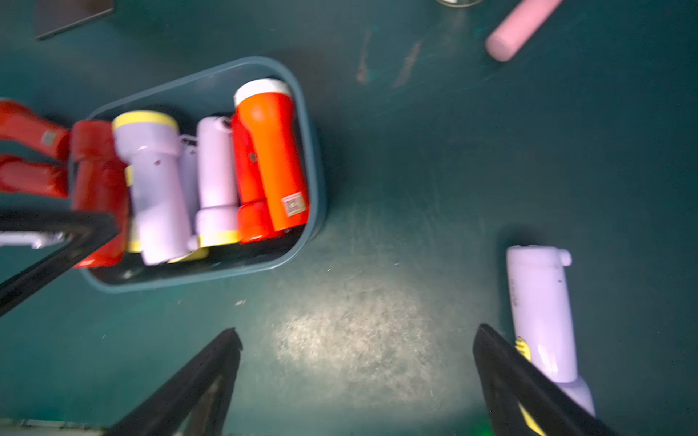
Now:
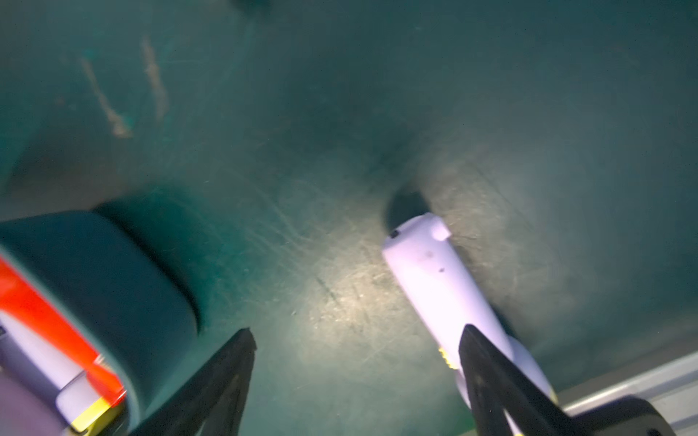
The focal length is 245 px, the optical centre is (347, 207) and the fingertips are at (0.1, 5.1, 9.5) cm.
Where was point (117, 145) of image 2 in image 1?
[352, 84]
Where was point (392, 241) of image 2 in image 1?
[522, 247]
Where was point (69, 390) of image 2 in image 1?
[213, 211]
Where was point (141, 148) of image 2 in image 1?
[367, 95]
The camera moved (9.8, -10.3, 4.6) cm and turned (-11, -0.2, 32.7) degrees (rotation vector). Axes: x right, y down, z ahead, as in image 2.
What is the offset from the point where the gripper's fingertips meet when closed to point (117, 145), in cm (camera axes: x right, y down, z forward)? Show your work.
Same point in image 1: (352, 84)
Lens distortion: small
With the camera's turn undone = (352, 84) rotated by (11, 0.2, -32.7) degrees = (264, 40)
Parallax in x = 264 - 117 = 147 px
Pixels from centre = 264 - 347 = -83 px
Depth = (focal length · move right - pixels from centre · move ahead) / parallax = (245 · 9.8 - (-83) · 4.6) / 147 = (2401 - (-381.8)) / 147 = 2782.8 / 147 = 18.9 cm
Right of the camera ≈ -17.9 cm
Down from the camera ≈ -4.5 cm
Offset = (right, down, depth) - fingertips = (-17.9, -4.5, 18.9) - (0.1, 5.1, 9.5) = (-18.0, -9.6, 9.4) cm
Between the fingers? no
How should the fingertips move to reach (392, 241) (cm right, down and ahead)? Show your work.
Same point in image 1: (522, 247)
Lens distortion: small
With the camera's turn undone = (522, 247) rotated by (11, 0.2, -32.7) degrees = (508, 98)
Parallax in y = 98 - 241 = -143 px
Pixels from centre = 98 - 207 = -109 px
Depth = (focal length · move down - pixels from centre · move ahead) / parallax = (245 · (-10.3) - (-109) · 4.6) / (-143) = (-2523.5 - (-501.4)) / (-143) = -2022.1 / (-143) = 14.1 cm
Right of the camera ≈ 2.5 cm
Down from the camera ≈ 1.8 cm
Offset = (right, down, depth) - fingertips = (2.5, 1.8, 14.1) - (0.1, 5.1, 9.5) = (2.4, -3.3, 4.6) cm
Between the fingers? no
